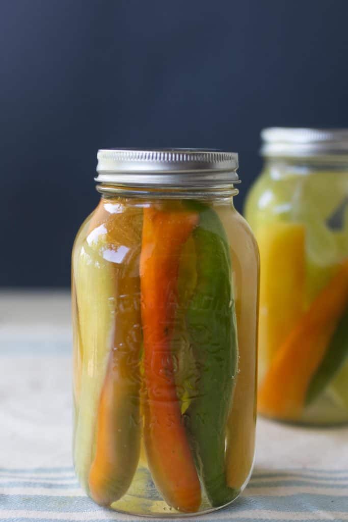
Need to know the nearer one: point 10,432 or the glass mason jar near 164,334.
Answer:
The glass mason jar near 164,334.
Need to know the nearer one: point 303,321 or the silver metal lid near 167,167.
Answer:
The silver metal lid near 167,167.
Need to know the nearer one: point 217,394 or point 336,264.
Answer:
Point 217,394.
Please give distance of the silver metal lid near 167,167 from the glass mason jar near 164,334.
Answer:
Around 8.4 centimeters.
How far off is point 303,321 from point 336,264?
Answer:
Around 4.2 centimeters.
